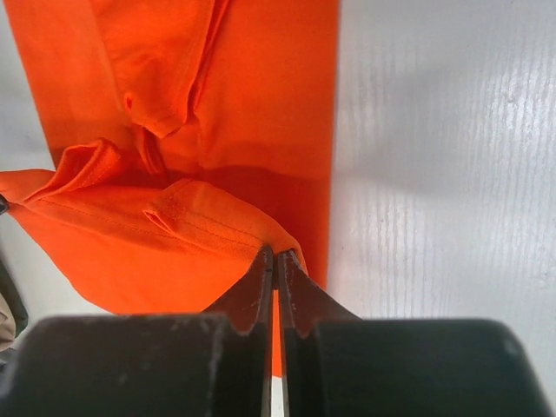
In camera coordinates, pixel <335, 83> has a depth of 17.1 cm.
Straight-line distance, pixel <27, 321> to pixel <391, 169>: 48.6 cm.
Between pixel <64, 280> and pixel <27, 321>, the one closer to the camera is pixel <64, 280>.
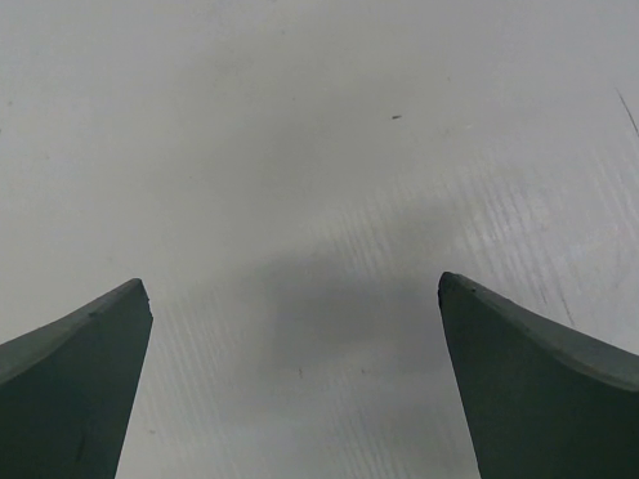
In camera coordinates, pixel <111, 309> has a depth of 11.7 cm.
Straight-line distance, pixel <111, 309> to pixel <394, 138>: 14.4 cm.
